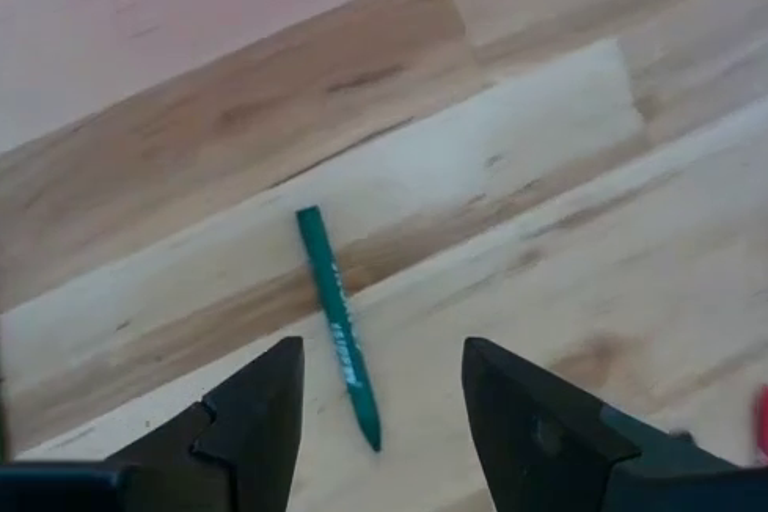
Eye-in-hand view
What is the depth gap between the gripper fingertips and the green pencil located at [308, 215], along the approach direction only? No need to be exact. I'd say 3 in.
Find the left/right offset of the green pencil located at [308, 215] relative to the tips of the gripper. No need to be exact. 1 in to the left, more or less.
